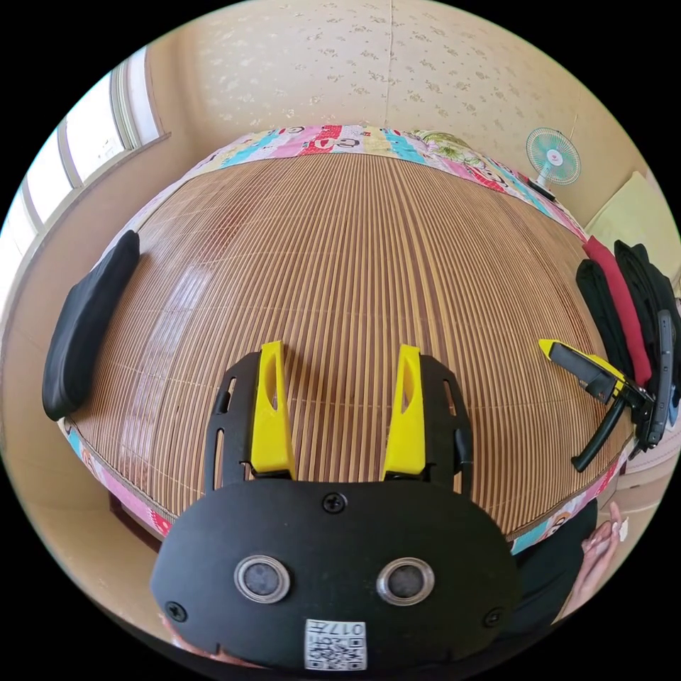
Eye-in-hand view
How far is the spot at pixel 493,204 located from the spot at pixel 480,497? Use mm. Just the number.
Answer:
599
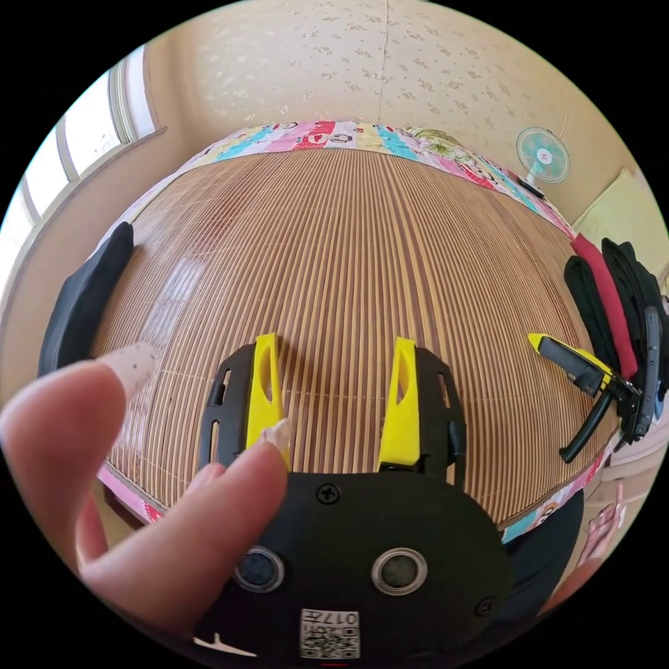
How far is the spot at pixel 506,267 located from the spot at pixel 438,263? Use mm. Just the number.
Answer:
150
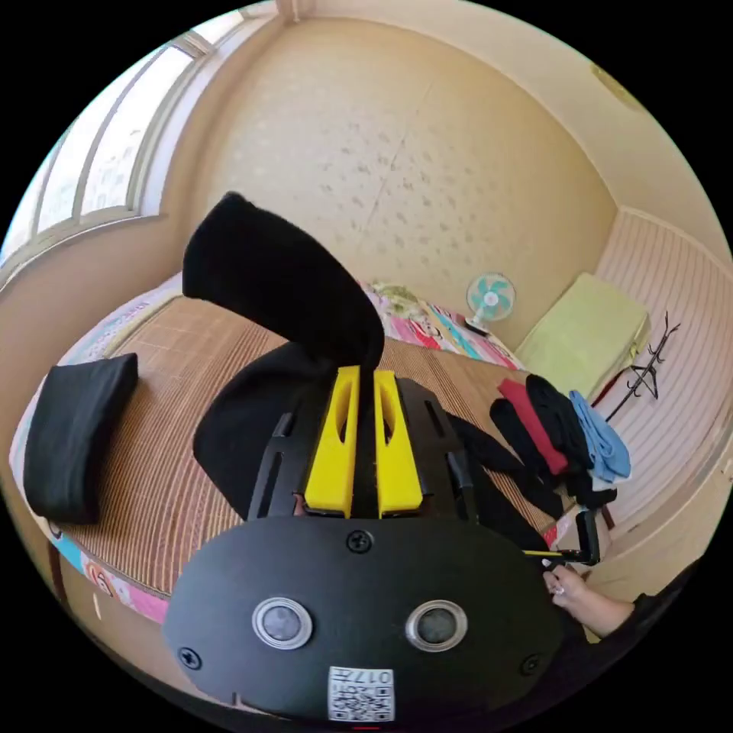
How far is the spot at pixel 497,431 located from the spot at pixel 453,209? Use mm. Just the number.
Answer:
1344
